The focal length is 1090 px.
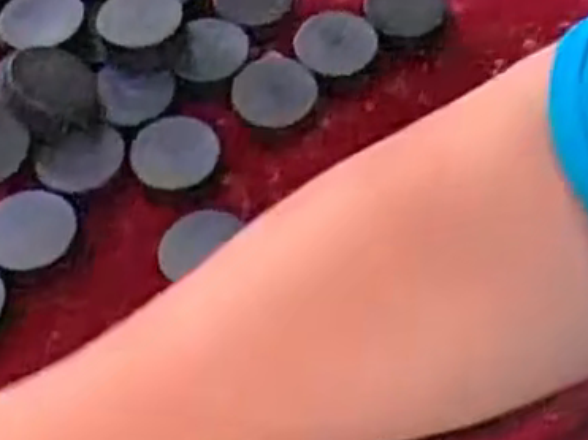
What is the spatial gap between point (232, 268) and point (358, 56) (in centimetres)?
12.8

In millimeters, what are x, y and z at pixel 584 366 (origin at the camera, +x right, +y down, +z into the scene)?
(91, 46, 341)

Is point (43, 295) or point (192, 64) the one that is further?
point (192, 64)

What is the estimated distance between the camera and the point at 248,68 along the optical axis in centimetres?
41.8

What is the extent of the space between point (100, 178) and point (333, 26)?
10.9cm

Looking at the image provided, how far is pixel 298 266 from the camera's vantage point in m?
0.32

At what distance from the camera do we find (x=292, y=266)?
1.066 ft

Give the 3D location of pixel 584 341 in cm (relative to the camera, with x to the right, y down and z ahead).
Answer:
(9.0, 3.7, 33.7)

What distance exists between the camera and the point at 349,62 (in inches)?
16.54

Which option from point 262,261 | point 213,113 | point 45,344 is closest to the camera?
point 262,261

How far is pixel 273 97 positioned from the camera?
0.41 metres

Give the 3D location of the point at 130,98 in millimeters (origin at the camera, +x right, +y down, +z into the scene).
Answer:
(-61, -46, 409)

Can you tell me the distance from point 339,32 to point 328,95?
0.03 metres

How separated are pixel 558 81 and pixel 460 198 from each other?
46 mm

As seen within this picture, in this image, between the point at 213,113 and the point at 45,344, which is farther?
the point at 213,113

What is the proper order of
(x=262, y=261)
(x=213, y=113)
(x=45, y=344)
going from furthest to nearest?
(x=213, y=113)
(x=45, y=344)
(x=262, y=261)

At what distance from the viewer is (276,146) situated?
1.321 feet

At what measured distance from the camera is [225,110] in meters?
0.41

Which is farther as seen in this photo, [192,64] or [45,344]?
[192,64]

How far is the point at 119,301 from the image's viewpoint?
0.37 metres

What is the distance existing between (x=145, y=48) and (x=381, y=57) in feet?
0.30

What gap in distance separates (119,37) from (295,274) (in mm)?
146

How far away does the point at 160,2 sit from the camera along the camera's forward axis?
0.43 meters
